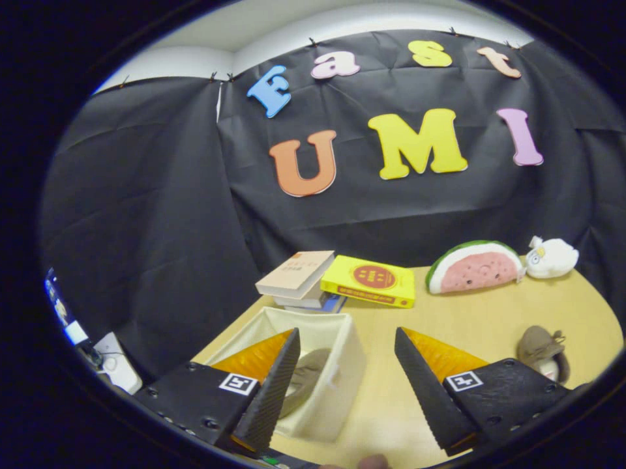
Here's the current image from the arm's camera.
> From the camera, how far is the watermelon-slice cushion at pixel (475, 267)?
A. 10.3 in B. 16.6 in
B. 16.6 in
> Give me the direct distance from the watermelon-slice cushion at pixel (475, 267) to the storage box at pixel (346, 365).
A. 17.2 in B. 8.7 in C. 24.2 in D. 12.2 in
A. 17.2 in
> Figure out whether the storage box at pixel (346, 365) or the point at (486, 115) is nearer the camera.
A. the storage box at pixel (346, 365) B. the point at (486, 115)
A. the storage box at pixel (346, 365)
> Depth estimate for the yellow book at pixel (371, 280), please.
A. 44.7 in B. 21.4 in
B. 21.4 in
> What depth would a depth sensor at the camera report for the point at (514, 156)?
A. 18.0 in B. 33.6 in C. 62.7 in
A. 18.0 in
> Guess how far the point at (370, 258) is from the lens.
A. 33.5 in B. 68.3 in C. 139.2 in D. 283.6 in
A. 33.5 in
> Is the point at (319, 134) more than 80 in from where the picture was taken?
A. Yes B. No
B. No
